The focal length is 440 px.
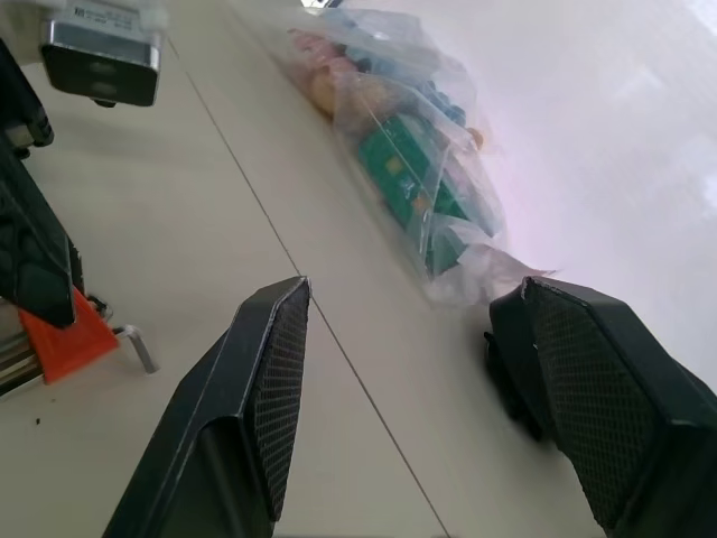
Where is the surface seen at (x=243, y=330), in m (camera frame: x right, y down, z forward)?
(-0.018, 0.010, 0.072)

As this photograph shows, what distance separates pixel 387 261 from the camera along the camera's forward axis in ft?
1.509

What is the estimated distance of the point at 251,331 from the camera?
71 millimetres

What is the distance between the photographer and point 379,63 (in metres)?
0.512

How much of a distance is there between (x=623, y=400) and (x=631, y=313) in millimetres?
16

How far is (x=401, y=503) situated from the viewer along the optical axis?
0.276 m

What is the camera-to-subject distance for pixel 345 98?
50.4 cm

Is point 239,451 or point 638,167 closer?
point 239,451

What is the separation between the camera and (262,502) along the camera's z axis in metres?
0.068

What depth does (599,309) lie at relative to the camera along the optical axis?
0.243ft

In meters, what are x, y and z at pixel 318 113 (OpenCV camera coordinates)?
(-0.044, -0.198, 0.566)

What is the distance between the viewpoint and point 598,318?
7.2 cm

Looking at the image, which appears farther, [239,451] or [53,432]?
[53,432]

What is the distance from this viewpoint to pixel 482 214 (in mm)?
501

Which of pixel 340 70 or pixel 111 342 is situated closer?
pixel 111 342

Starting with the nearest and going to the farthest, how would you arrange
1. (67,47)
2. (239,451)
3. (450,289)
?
(239,451)
(67,47)
(450,289)

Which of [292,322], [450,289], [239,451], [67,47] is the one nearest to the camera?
[239,451]

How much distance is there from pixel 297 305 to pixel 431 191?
0.413 meters

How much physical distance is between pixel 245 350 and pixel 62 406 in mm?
145

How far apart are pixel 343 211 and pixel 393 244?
2.81 inches

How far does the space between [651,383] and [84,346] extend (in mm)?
169

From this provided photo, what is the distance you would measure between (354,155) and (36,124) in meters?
0.372

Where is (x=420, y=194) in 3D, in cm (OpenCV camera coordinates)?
(7.4, -8.1, 48.4)
